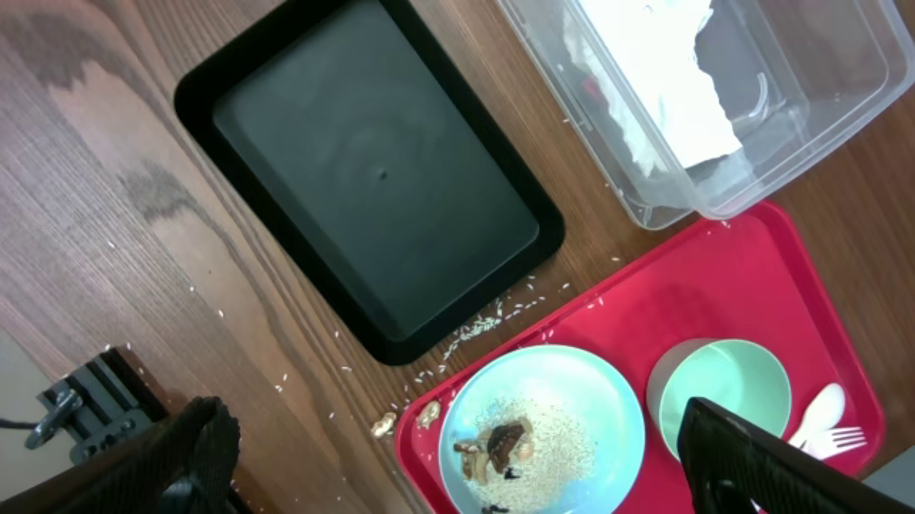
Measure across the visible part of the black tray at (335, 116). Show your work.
Physical size ≈ 20.8 cm
Opposite edges: (276, 236), (469, 87)
Size in pixels = √((469 − 276)² + (236 − 87)²) = 244 px
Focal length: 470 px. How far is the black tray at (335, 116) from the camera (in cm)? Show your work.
Depth = focal length × physical size ÷ size in pixels = 470 × 20.8 ÷ 244 = 40.1 cm
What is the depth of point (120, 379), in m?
0.384
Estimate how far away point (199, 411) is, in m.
0.085
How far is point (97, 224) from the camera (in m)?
0.379
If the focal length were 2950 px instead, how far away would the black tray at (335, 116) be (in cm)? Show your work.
Depth = focal length × physical size ÷ size in pixels = 2950 × 20.8 ÷ 244 = 251.5 cm
